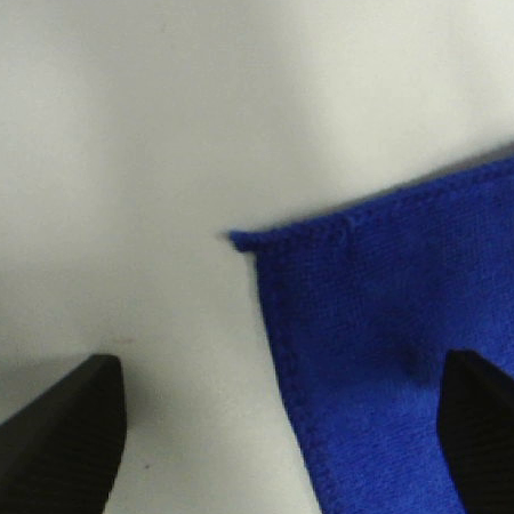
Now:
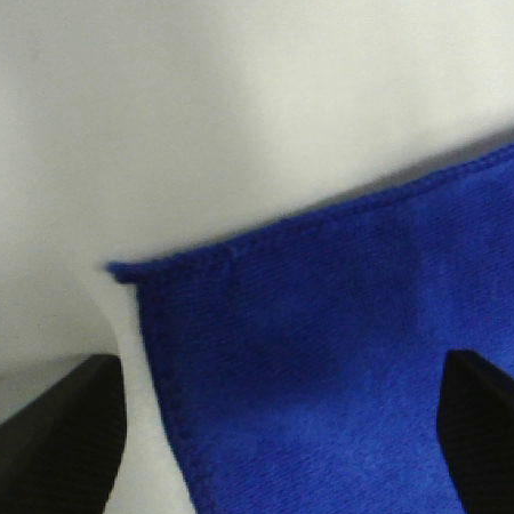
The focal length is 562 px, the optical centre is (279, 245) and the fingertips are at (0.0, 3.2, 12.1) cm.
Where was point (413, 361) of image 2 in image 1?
out of view
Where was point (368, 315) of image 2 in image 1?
[485, 290]
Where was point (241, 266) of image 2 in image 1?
[358, 236]
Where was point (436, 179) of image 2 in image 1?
out of view
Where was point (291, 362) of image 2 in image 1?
[408, 334]
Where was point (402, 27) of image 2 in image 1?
out of view
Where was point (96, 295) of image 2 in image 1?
[210, 264]
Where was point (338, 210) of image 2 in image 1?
[456, 180]
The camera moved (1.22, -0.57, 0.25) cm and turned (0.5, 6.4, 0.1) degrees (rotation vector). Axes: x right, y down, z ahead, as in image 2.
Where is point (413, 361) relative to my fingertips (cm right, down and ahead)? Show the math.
Same point in image 1: out of view, so can't triangulate
Depth by eye ~ 14.6 cm
Right of the camera = (x - centre x) * depth / focal length = (413 - 279) * 14.6 / 562 = 3.5 cm
Down from the camera = (y - centre y) * depth / focal length = (361 - 245) * 14.6 / 562 = 3.0 cm
From the fingertips = (right, down, depth) - fingertips = (3.5, 3.0, 14.6) - (0.0, 3.2, 12.1) = (3.5, -0.2, 2.5) cm
Between the fingers? no
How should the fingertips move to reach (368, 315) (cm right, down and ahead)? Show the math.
Same point in image 1: (485, 290)
Lens distortion: small
Without the rotation = (485, 290) rotated by (-0.5, -6.4, -0.1) degrees = (417, 293)
Parallax in x = 417 - 368 = 49 px
Pixels from centre = 417 - 279 = 138 px
Depth = (focal length * move right - pixels from centre * move ahead) / parallax = (562 * 1.22 - 138 * 0.25) / 49 = (685.64 - 34.5) / 49 = 651.14 / 49 = 13.3 cm
Right of the camera = (x - centre x) * depth / focal length = (368 - 279) * 13.3 / 562 = 2.1 cm
Down from the camera = (y - centre y) * depth / focal length = (315 - 245) * 13.3 / 562 = 1.7 cm
From the fingertips = (right, down, depth) - fingertips = (2.1, 1.7, 13.3) - (0.0, 3.2, 12.1) = (2.1, -1.5, 1.2) cm
Between the fingers? no
